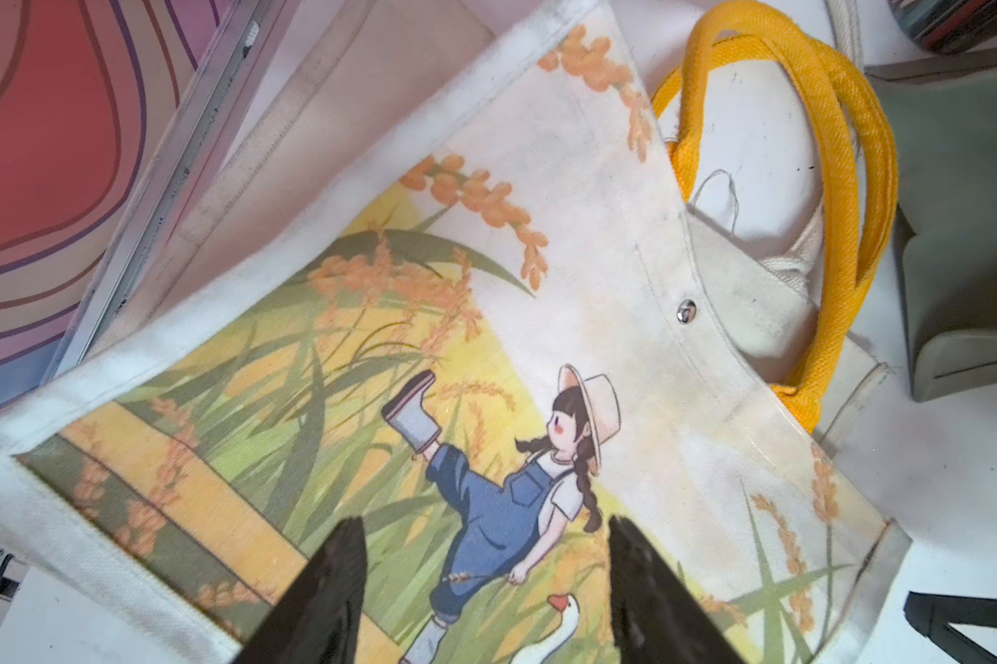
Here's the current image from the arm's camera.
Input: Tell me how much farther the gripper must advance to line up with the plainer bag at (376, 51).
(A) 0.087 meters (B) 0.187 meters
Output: B
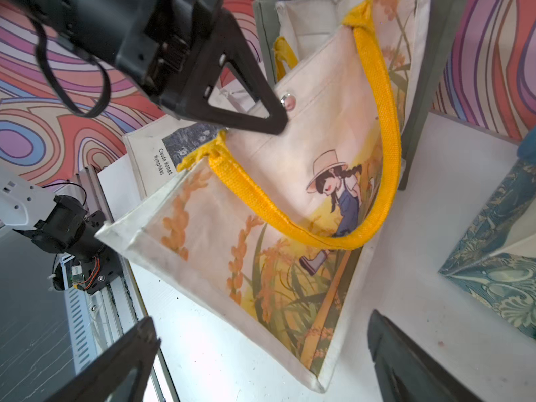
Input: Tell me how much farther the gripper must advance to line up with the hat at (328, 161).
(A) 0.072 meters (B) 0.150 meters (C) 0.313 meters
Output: B
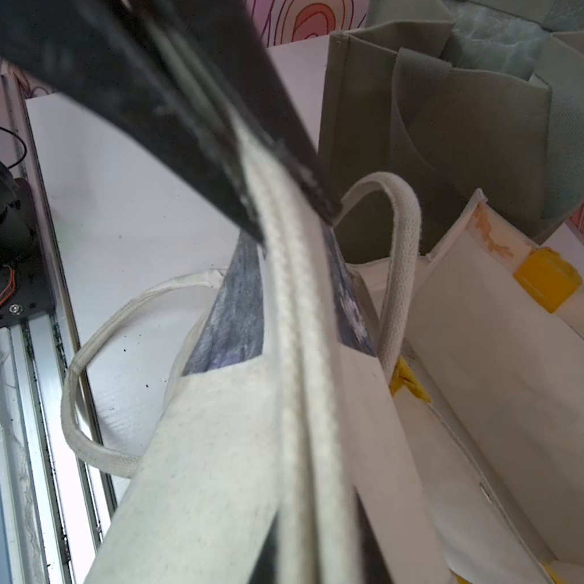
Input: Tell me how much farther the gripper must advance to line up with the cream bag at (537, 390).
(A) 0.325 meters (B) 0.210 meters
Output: B
